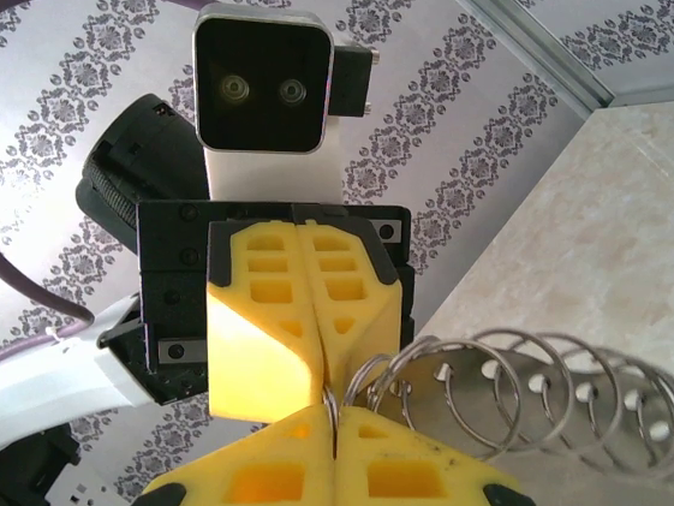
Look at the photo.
The surface at (35, 481) sits 38 centimeters from the camera.
Weighing the surface at (399, 90) against the surface at (634, 347) for camera distance, the nearer is the surface at (634, 347).
In camera coordinates, the surface at (518, 1) has a depth of 66 centimeters.
The z-distance from the camera to the surface at (71, 164) is 67 centimeters.
Seen from the camera, the surface at (230, 266) lies at a depth of 12 centimeters.
Along the camera's viewing axis, the surface at (262, 245) is 14 centimeters out.
